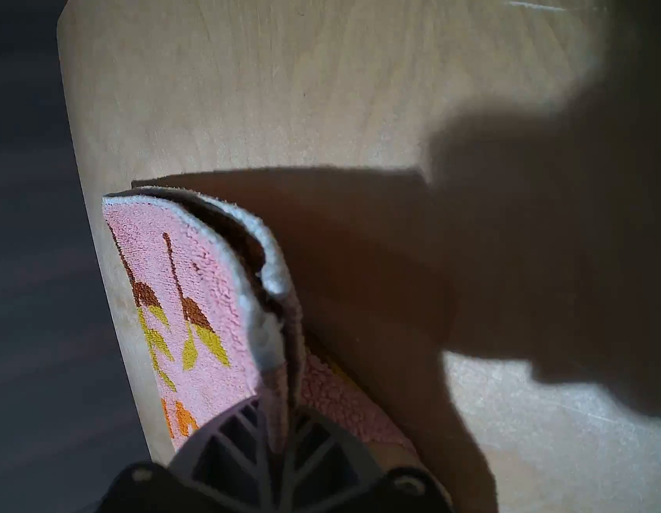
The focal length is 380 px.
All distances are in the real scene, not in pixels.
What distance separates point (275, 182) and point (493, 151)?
0.306 feet

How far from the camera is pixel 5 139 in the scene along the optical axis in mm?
684

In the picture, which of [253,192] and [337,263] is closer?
[337,263]

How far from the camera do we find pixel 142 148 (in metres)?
0.259

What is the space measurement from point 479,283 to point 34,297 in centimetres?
99.4

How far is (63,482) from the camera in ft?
2.804

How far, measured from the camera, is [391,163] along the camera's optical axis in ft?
0.420

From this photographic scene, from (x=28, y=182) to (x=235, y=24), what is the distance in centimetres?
85.1

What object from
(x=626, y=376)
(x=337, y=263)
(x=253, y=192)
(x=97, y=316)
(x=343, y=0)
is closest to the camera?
(x=626, y=376)

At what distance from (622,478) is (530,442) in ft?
0.095

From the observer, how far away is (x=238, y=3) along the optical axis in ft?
0.521

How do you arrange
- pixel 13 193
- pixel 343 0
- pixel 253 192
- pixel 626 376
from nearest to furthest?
pixel 626 376 → pixel 343 0 → pixel 253 192 → pixel 13 193

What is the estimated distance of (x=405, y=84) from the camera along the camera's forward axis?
0.119m

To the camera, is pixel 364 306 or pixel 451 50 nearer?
pixel 451 50

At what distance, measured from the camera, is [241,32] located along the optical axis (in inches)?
6.36

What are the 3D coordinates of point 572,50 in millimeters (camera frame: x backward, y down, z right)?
(-86, -49, 58)

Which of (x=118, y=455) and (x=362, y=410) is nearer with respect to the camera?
(x=362, y=410)

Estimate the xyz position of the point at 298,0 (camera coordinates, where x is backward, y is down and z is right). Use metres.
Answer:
(-0.137, -0.095, -0.010)

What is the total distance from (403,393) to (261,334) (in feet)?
0.245

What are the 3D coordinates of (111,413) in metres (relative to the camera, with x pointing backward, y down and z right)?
(-0.946, 0.441, -0.617)

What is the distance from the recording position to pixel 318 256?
0.527ft

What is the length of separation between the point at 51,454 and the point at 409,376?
1145mm

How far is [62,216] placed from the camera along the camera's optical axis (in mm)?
799
